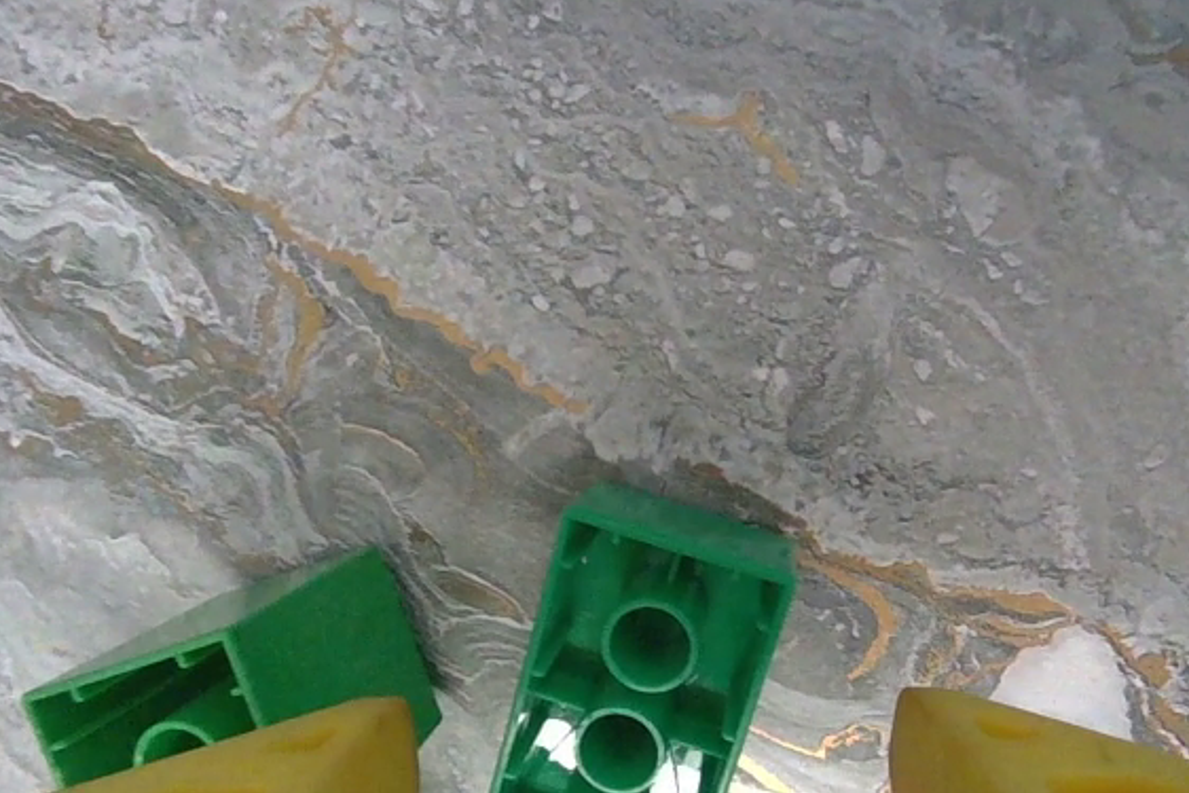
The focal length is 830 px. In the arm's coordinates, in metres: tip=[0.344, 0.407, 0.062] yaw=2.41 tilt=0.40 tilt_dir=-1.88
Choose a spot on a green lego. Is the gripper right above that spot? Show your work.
Green lego: pixel (669, 595)
Going straight down, the gripper lands at: (677, 673)
Offset right in the picture ≈ -0.001 m
Offset up in the picture ≈ 0.010 m
Picture right, in the arm's axes = (cos(yaw), sin(yaw)) = (cos(2.41), sin(2.41)) = (-0.744, 0.668)
Picture up, in the arm's axes = (-sin(yaw), cos(yaw)) = (-0.668, -0.744)
Move = offset right * picture right + offset up * picture up = -0.001 * (-0.744, 0.668) + 0.010 * (-0.668, -0.744) = (-0.006, -0.008) m
Target = tip + move = (0.344, 0.407) + (-0.006, -0.008) = (0.338, 0.399) m
Length of the move = sqrt((-0.006)^2 + (-0.008)^2) = 0.010 m
Lined up (within 0.02 m)? 0.010 < 0.02, so yes
